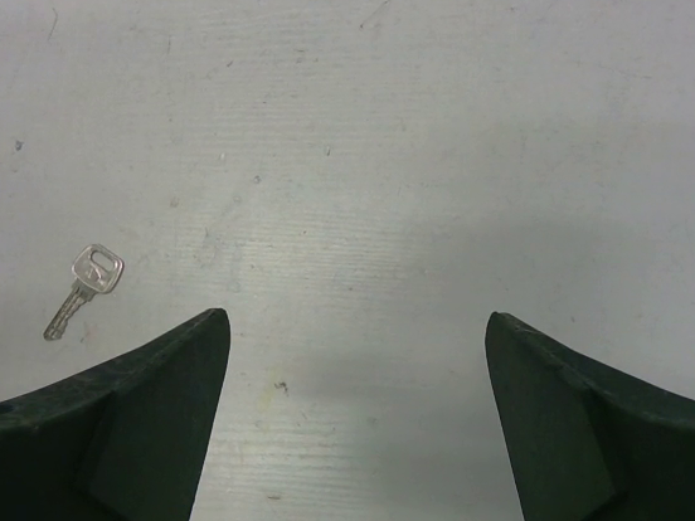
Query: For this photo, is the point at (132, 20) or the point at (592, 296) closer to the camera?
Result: Of the point at (132, 20) and the point at (592, 296), the camera is closer to the point at (592, 296).
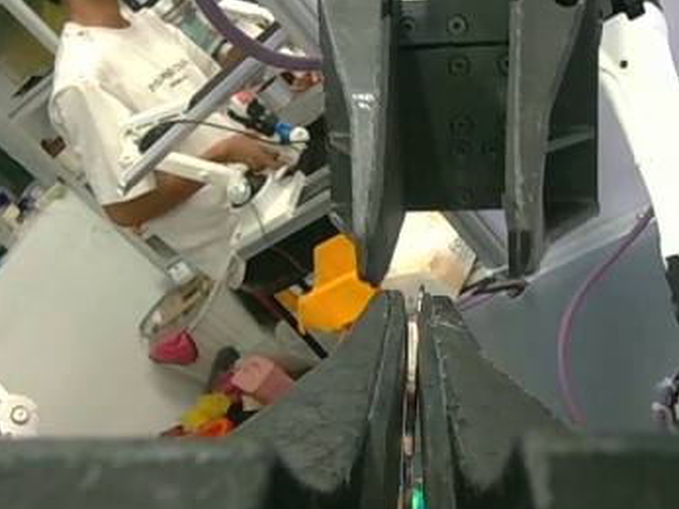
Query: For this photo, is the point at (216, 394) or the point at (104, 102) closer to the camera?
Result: Of the point at (216, 394) and the point at (104, 102), the camera is closer to the point at (104, 102).
